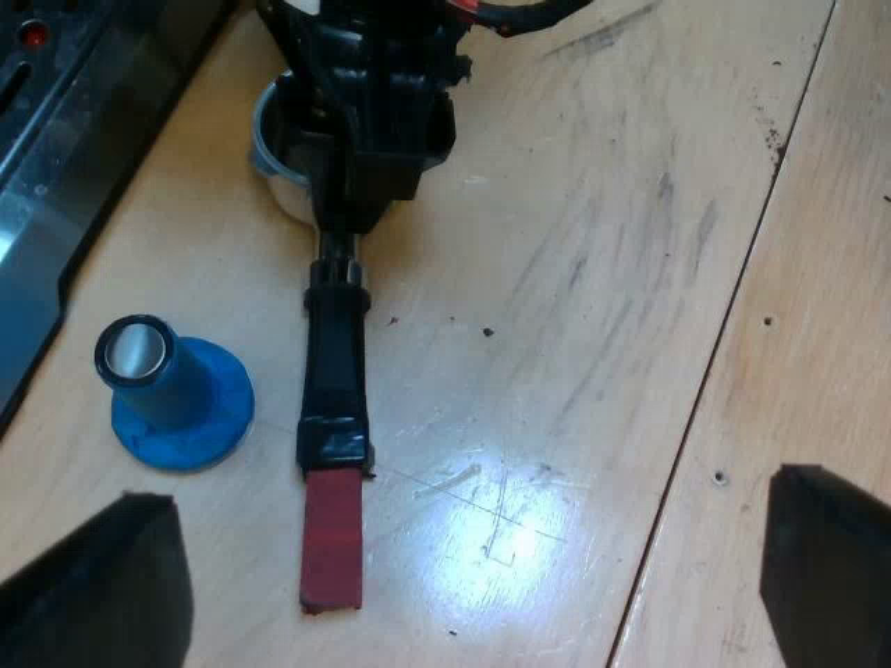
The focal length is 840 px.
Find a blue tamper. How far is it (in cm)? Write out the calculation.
Pixel: (184, 393)
Endpoints: (139, 458), (193, 338)
Size in the image = √((193 - 139)² + (458 - 338)²) = 132 px
Actual size ≈ 4.8 cm
Depth = focal length · actual size / size in the image = 840 · 4.8 / 132 = 30.5 cm
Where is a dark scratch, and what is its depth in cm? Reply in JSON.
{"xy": [599, 41], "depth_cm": 39.0}
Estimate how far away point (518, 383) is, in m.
0.336
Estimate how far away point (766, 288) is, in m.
0.355
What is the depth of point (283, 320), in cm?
33.8
